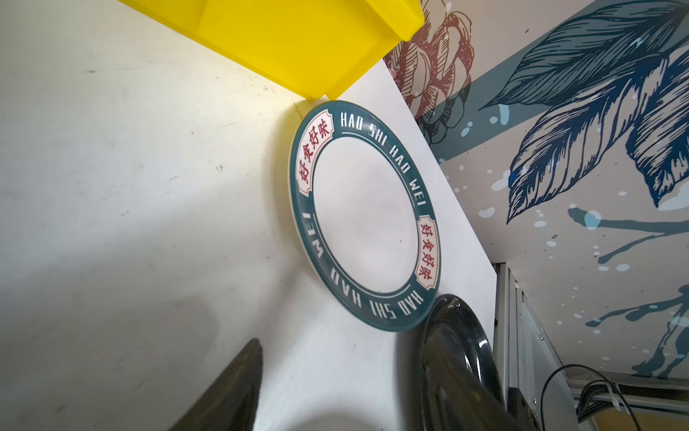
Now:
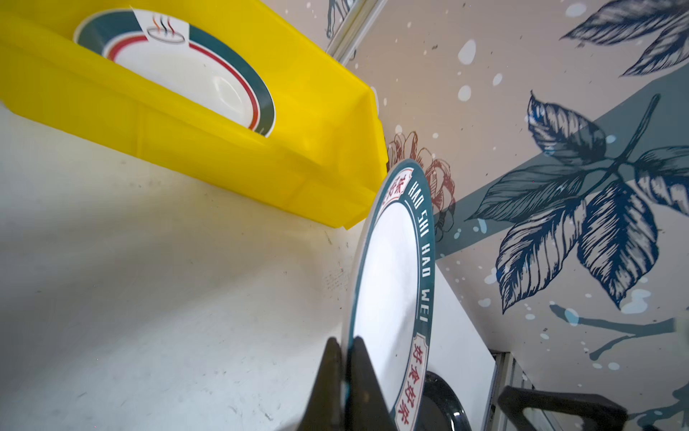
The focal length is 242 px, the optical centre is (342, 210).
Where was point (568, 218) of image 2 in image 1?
[633, 90]
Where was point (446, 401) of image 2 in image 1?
[470, 332]
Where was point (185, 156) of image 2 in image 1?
out of view
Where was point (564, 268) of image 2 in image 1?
[603, 161]
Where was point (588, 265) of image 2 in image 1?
[636, 155]
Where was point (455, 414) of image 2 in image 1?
[480, 344]
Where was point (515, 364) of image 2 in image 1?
[510, 274]
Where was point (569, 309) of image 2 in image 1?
[592, 212]
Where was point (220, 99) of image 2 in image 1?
out of view
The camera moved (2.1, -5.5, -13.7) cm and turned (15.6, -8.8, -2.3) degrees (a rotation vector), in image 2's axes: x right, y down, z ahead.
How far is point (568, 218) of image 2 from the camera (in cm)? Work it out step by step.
Same point in image 1: (633, 90)
Lens distortion: small
Corrected for the turn = (633, 90) rotated by (-15.6, 8.8, 2.3) degrees = (711, 160)
Disparity in x = 711 − 568 = 143 px
Pixels from centre = 711 − 342 = 369 px
Depth = (focal length × move right − pixels from centre × move ahead) / disparity = (242 × 2.1 − 369 × (-13.7)) / 143 = (508.2 − (-5055.3)) / 143 = 5563.5 / 143 = 38.9 cm
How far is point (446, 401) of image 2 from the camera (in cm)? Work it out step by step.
Same point in image 1: (470, 332)
Lens distortion: small, but non-square pixels can throw off triangulation
Estimated depth ≈ 32.1 cm
